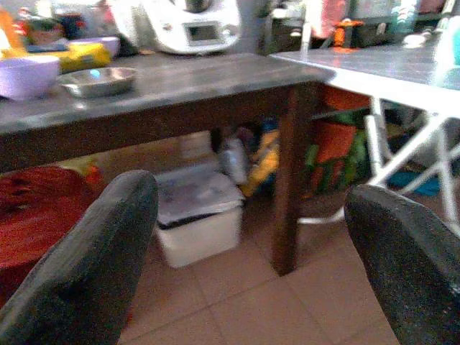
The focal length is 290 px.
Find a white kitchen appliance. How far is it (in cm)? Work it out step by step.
Location: (189, 26)
Endpoints: (152, 27), (241, 27)
Apparent span = 241 − 152 = 89 px
True span ≈ 27.8 cm
Depth = focal length × true span / apparent span = 290 × 27.8 / 89 = 90.6 cm
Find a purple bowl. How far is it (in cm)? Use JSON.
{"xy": [111, 42], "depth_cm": 90.3}
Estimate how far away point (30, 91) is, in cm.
53.4
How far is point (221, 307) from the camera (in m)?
0.933
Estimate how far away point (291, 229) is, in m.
0.920
